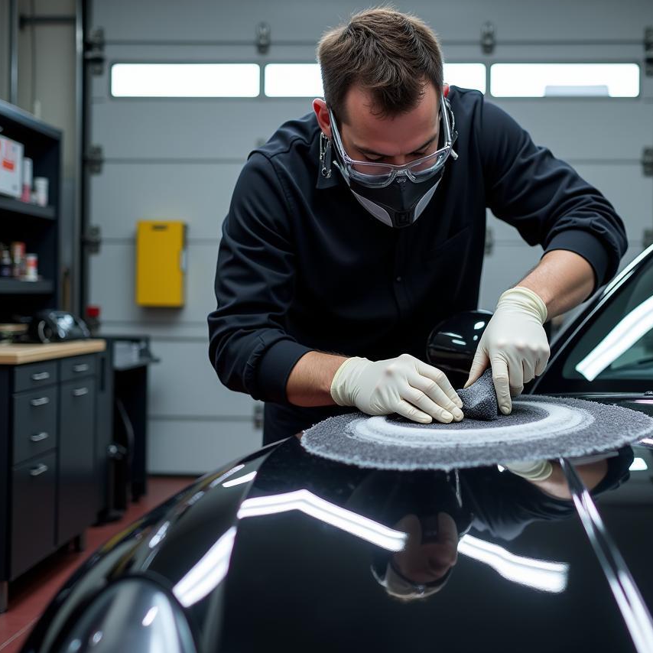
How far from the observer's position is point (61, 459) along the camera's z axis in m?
3.34

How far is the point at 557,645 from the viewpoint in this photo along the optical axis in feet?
1.73

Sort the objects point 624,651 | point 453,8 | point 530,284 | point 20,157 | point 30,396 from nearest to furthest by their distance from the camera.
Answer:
point 624,651 < point 530,284 < point 30,396 < point 20,157 < point 453,8

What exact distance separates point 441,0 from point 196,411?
334 centimetres

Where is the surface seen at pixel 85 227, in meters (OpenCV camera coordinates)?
(-1.73, -0.71, 5.15)

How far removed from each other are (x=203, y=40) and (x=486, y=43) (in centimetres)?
197

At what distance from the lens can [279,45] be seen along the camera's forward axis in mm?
4976

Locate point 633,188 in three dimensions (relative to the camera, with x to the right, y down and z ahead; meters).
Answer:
(2.12, -0.95, 4.82)

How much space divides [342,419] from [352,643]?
606mm

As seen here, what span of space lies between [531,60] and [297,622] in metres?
4.97

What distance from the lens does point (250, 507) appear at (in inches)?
30.6

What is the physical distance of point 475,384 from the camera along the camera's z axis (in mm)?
1108

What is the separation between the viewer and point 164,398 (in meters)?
5.03

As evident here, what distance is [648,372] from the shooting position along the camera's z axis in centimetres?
129

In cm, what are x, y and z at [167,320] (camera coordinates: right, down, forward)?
(-113, -5, 504)

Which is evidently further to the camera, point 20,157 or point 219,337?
point 20,157

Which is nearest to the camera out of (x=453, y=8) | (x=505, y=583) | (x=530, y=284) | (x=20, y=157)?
(x=505, y=583)

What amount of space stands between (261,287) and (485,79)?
399 centimetres

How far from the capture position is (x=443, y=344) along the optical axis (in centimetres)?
119

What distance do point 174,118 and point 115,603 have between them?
4846mm

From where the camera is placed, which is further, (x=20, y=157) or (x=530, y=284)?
(x=20, y=157)

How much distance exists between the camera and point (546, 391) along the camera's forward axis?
1325 millimetres

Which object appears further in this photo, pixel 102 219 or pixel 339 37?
pixel 102 219
